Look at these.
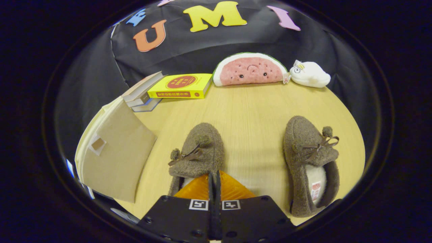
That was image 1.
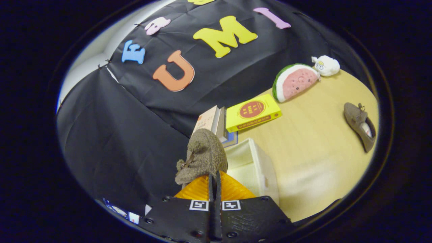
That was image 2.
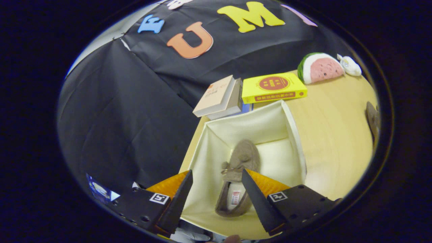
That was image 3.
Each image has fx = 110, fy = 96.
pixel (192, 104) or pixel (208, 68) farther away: Pixel (192, 104).
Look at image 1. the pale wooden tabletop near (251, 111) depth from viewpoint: 0.30 m.
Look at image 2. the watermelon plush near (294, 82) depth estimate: 0.39 m.
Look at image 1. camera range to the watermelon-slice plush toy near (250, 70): 0.35 m.
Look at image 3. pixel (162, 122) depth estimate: 0.79 m.
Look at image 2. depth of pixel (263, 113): 0.47 m.
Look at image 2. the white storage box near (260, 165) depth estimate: 0.20 m.
